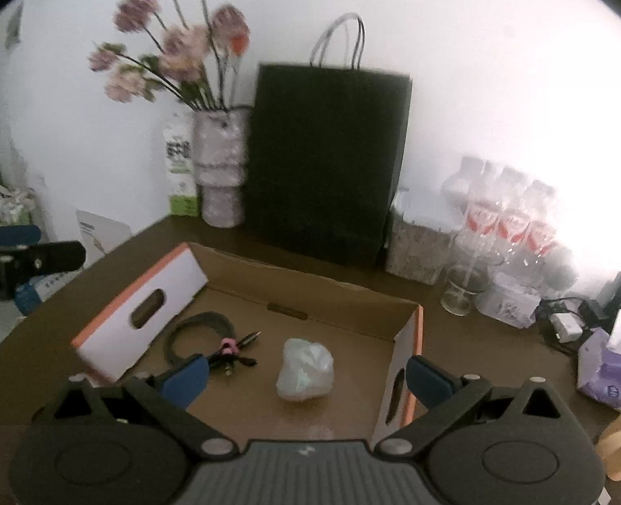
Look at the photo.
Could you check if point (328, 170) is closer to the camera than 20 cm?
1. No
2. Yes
1

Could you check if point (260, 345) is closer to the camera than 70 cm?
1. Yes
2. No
1

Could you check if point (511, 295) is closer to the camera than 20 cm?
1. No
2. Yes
1

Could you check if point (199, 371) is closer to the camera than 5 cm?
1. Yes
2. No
2

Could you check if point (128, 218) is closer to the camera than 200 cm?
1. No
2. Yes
2

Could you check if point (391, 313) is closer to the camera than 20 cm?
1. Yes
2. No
2

